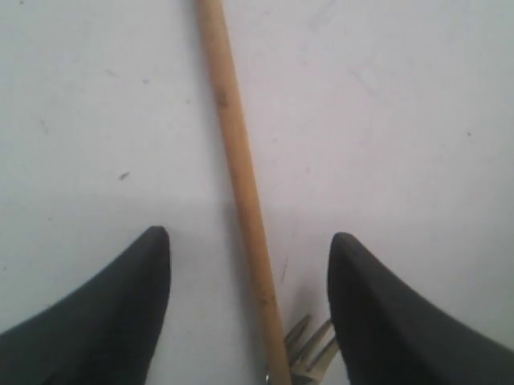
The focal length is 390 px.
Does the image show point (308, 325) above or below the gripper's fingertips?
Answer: below
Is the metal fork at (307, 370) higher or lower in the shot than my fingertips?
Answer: lower
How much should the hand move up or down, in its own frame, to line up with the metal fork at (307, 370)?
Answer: 2.2 inches down
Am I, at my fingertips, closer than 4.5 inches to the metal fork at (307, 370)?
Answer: yes
